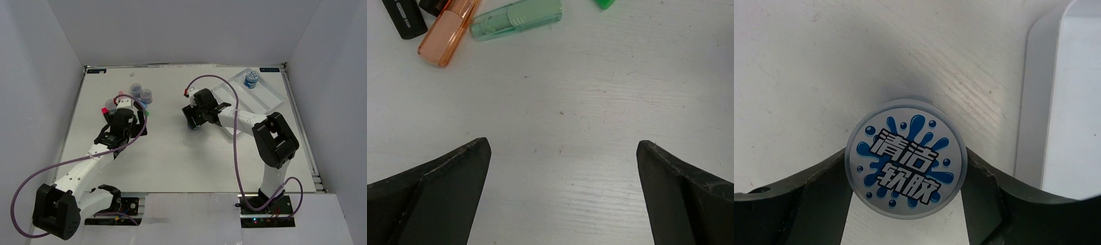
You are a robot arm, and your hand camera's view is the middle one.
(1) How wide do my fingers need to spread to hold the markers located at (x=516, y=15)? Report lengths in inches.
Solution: 1.0 inches
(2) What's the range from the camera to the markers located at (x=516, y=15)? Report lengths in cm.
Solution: 24.1 centimeters
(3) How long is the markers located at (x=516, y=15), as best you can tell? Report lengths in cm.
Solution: 8.4 centimeters
